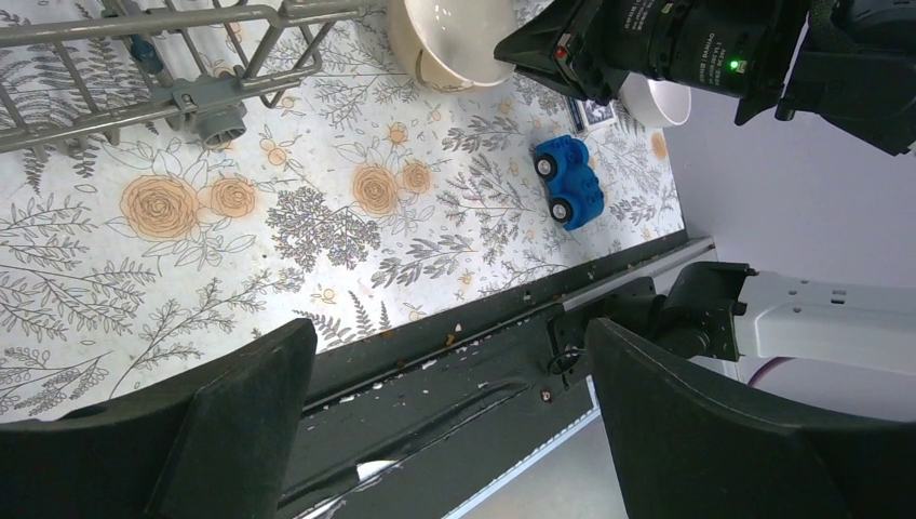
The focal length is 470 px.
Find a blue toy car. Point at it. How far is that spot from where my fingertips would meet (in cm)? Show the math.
Where the fingertips would meet: at (453, 323), depth ≈ 14.9 cm
Blue toy car: at (561, 156), depth ≈ 46.7 cm
Forward = object depth − fingertip depth = 46.7 − 14.9 = 31.8 cm
Right of the fingertips ≈ 10.4 cm
Down from the fingertips ≈ -12.7 cm
Distance = √(forward² + right² + down²) = √(31.8² + 10.4² + (-12.7)²) = 35.8 cm
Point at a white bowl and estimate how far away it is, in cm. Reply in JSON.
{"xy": [657, 100], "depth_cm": 61.2}
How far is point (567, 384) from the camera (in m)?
0.465
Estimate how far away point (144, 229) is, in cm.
26.8
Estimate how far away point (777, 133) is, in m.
0.615
